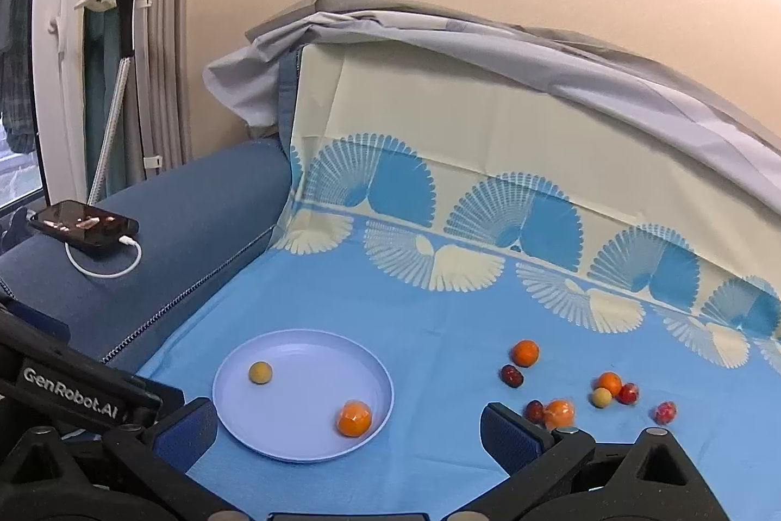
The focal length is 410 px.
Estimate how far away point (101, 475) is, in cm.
7.4
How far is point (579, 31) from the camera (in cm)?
62.0
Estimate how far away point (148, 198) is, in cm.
53.2
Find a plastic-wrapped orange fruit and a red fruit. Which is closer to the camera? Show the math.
Plastic-wrapped orange fruit: at (354, 420), depth ≈ 39.9 cm
Red fruit: at (511, 374), depth ≈ 48.7 cm
Compare the depths: 39.9 < 48.7
Answer: plastic-wrapped orange fruit
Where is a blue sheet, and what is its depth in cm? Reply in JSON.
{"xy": [441, 345], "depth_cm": 55.3}
